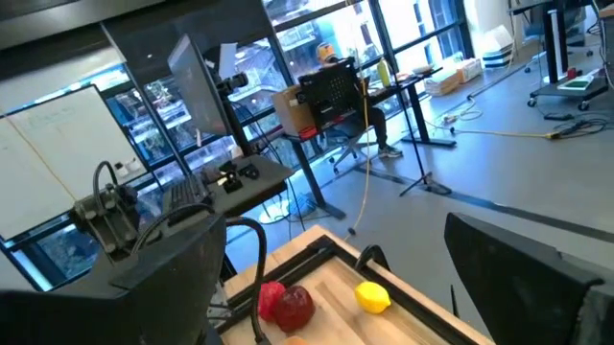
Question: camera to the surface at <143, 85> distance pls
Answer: It's about 3.29 m away.

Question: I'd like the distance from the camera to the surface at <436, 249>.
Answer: Approximately 1.92 m.

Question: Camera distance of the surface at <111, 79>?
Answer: About 3.16 m from the camera.

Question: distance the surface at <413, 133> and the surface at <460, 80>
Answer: It comes to 1.80 m.

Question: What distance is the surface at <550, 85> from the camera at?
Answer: The camera is 3.34 m from the surface at <550, 85>.

